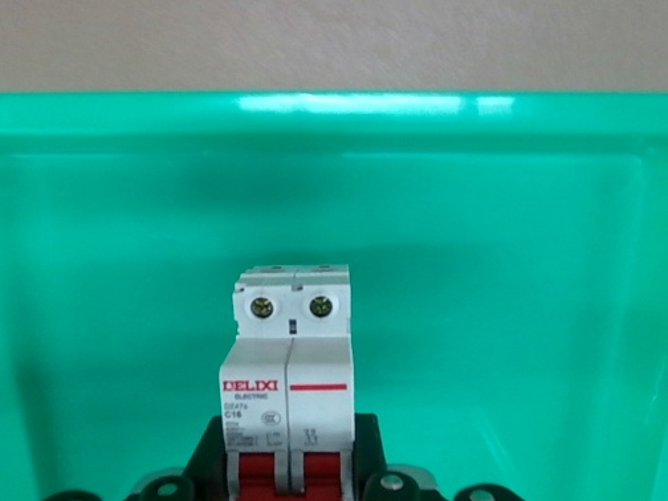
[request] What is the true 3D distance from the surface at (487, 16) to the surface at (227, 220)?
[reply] 0.133 m
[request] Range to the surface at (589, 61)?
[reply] 0.207 m
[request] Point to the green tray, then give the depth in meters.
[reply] (324, 109), 0.183 m
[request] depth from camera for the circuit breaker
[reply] 0.143 m
